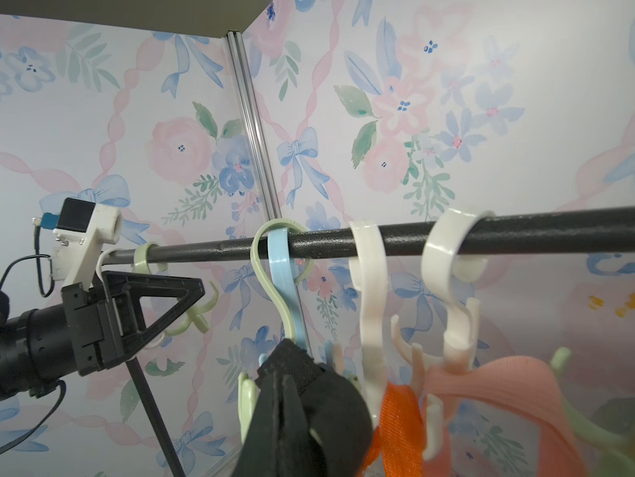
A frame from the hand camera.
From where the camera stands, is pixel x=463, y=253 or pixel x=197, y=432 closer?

pixel x=463, y=253

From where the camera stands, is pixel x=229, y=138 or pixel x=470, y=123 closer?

pixel x=470, y=123

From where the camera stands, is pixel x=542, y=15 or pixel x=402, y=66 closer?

pixel x=542, y=15

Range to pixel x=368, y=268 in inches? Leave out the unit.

5.5

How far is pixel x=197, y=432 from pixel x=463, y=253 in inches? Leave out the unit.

30.8

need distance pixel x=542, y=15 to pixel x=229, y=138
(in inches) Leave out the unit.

22.8

